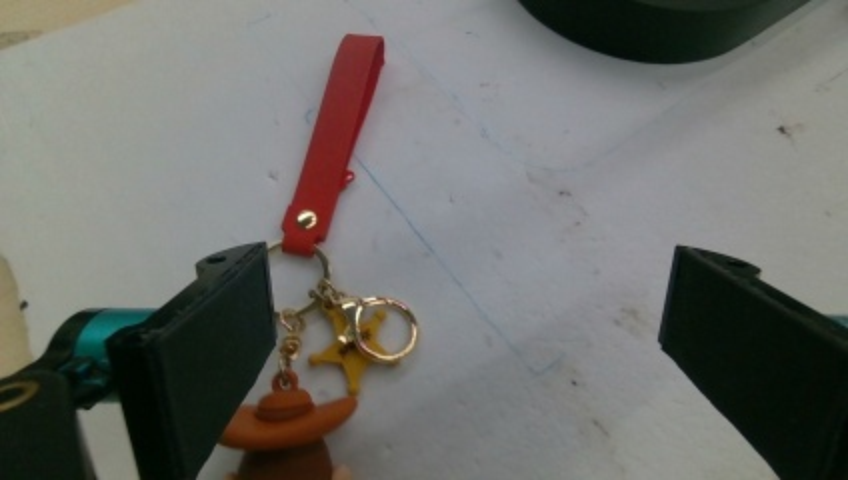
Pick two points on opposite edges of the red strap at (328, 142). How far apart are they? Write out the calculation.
Physical size ≈ 1.7 cm
Edge pixels: (313, 138), (353, 150)
Size in the image = √((353 - 313)² + (150 - 138)²) = 42 px
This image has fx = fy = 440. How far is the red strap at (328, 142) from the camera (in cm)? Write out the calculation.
Distance = focal length × physical size / size in the image = 440 × 1.7 / 42 = 17.8 cm
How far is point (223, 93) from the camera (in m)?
0.199
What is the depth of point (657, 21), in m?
0.195
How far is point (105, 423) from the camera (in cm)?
13.0
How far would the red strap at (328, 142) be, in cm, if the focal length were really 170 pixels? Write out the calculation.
Distance = focal length × physical size / size in the image = 170 × 1.7 / 42 = 6.9 cm
